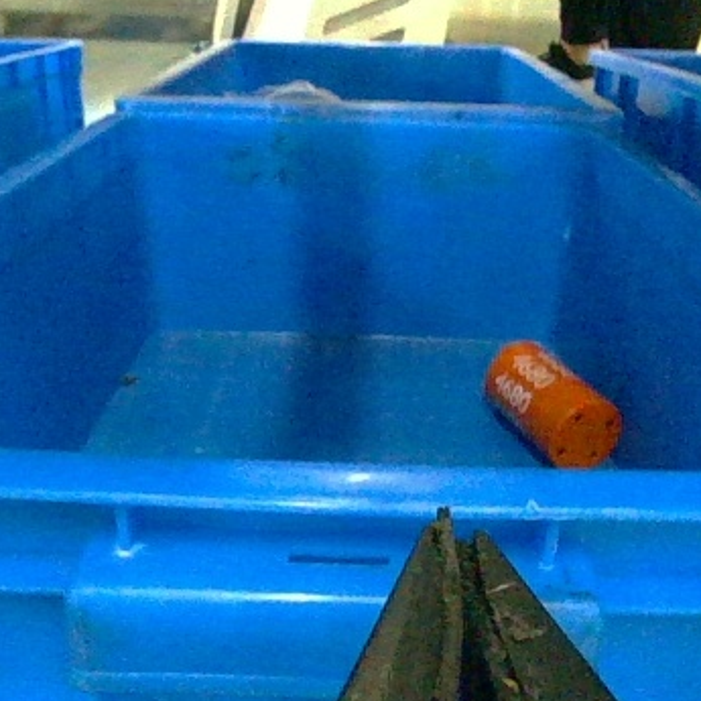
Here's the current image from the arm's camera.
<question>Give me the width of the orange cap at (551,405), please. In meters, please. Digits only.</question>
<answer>0.046</answer>
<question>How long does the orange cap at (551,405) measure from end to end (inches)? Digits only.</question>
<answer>3.4</answer>
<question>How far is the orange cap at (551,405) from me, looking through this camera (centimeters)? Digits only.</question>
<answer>43.9</answer>
